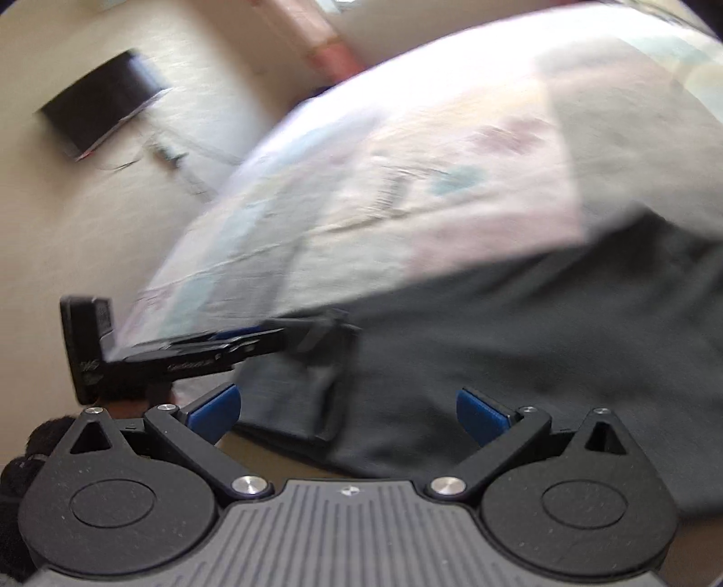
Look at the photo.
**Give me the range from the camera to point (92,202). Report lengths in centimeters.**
125.8

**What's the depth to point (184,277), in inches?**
29.4

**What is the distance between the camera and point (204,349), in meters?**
0.234

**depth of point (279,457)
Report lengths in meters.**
0.258

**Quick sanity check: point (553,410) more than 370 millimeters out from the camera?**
no

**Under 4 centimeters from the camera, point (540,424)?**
no

